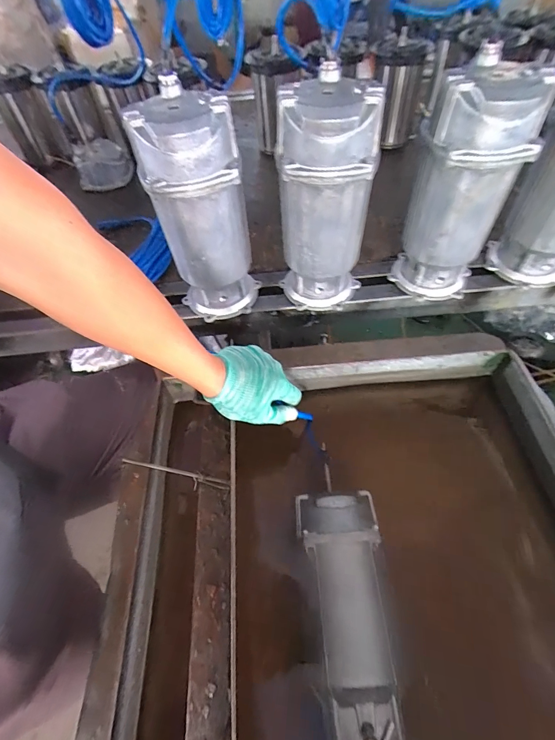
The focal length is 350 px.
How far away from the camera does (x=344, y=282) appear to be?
0.63 m

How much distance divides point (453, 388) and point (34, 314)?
2.603 ft

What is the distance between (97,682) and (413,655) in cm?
39.2

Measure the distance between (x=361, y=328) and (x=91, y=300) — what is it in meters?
0.51

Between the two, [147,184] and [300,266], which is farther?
[300,266]

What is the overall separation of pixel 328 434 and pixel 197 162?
1.459 feet

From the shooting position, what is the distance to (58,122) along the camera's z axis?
3.135 feet

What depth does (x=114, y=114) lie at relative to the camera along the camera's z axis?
89.9 centimetres

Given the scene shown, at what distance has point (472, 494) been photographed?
1.725ft

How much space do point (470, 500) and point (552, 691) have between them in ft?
0.73

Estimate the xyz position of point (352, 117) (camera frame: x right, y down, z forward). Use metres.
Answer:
(0.082, -0.278, 0.387)

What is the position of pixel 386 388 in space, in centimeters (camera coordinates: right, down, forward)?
(19.3, 3.2, 62.4)

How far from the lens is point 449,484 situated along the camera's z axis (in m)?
0.54

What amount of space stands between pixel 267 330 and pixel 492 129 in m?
0.42

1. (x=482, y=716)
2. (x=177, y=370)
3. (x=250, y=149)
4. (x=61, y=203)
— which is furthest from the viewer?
(x=250, y=149)

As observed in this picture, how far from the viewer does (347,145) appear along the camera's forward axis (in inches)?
16.10

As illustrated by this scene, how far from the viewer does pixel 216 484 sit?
45.3cm

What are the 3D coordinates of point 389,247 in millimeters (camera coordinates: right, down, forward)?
(219, -240, 687)

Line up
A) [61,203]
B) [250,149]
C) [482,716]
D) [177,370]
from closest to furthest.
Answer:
[61,203]
[177,370]
[482,716]
[250,149]

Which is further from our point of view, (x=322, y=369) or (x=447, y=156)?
(x=322, y=369)

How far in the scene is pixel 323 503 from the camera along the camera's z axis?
52.4 cm

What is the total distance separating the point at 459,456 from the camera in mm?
546

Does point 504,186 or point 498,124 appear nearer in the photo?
point 498,124
